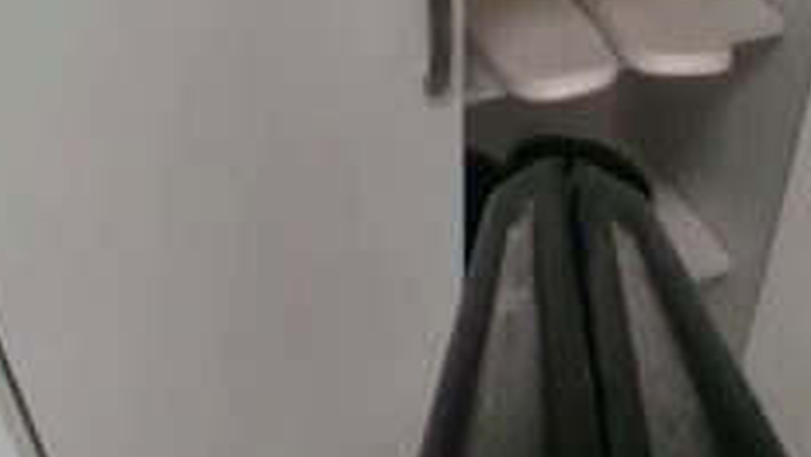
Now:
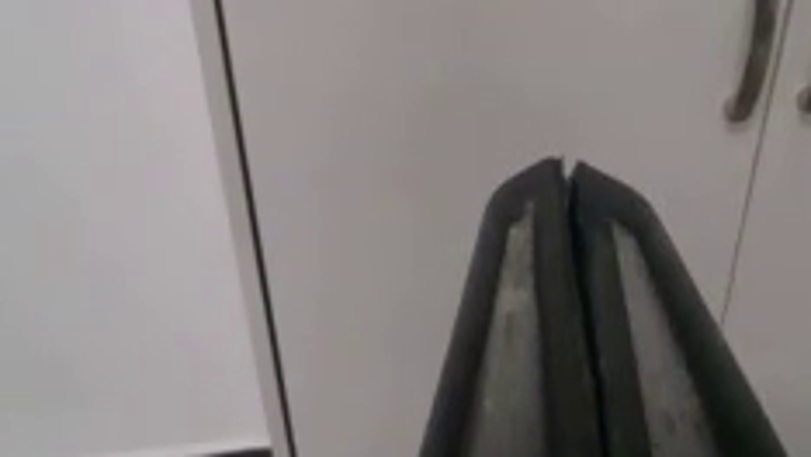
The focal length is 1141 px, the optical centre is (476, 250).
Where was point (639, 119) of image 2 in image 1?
[341, 105]
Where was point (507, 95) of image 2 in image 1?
[201, 97]
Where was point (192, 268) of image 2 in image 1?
out of view
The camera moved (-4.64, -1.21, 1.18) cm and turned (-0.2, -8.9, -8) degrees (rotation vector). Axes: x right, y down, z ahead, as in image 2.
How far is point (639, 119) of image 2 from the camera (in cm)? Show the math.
Same point in image 1: (341, 105)
Lens distortion: small
Corrected for the turn = (341, 105) rotated by (0.2, 8.9, 8) degrees = (540, 97)
Disparity in x = 540 - 639 = -99 px
Pixels from centre = 540 - 476 = 64 px
Depth = (focal length * move right - pixels from centre * move ahead) / disparity = (1141 * (-4.64) - 64 * 1.18) / (-99) = (-5294.24 - 75.52) / (-99) = -5369.76 / (-99) = 54.2 cm
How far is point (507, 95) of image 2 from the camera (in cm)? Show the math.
Same point in image 1: (201, 97)
Lens distortion: small
Corrected for the turn = (201, 97) rotated by (0.2, 8.9, 8) degrees = (406, 73)
Disparity in x = 406 - 507 = -101 px
Pixels from centre = 406 - 476 = -70 px
Depth = (focal length * move right - pixels from centre * move ahead) / disparity = (1141 * (-4.64) - (-70) * 1.18) / (-101) = (-5294.24 - (-82.6)) / (-101) = -5211.64 / (-101) = 51.6 cm
